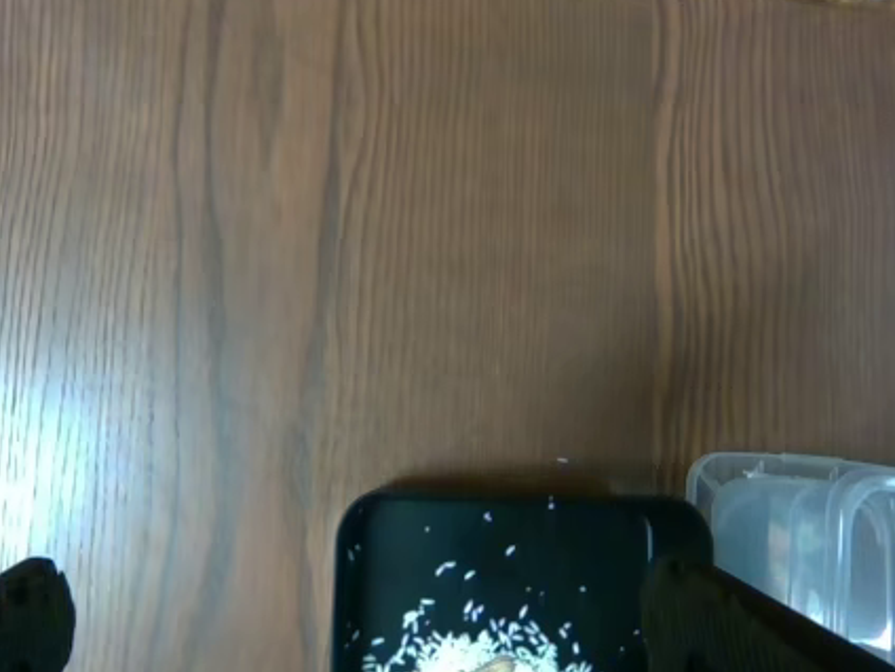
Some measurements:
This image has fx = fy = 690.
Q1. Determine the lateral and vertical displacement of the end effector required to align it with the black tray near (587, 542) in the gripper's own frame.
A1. right by 12.8 centimeters, down by 18.3 centimeters

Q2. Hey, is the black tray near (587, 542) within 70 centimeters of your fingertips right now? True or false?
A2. true

